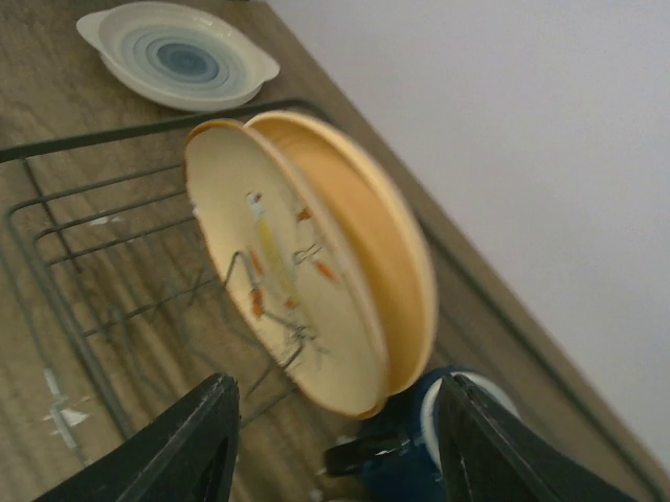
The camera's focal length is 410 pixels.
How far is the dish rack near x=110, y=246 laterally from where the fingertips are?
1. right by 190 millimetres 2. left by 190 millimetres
2
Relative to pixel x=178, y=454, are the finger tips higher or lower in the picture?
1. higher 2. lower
1
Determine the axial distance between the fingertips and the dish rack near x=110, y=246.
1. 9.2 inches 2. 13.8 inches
1
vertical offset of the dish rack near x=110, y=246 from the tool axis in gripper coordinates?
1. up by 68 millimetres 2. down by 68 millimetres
2
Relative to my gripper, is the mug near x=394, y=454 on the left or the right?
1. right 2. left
1
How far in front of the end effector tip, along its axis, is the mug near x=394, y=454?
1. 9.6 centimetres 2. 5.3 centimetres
1
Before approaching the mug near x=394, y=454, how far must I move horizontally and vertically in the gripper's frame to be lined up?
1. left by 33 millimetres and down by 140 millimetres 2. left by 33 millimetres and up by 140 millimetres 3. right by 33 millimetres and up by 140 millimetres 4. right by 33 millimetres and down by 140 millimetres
4
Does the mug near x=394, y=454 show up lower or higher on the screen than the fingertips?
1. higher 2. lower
2
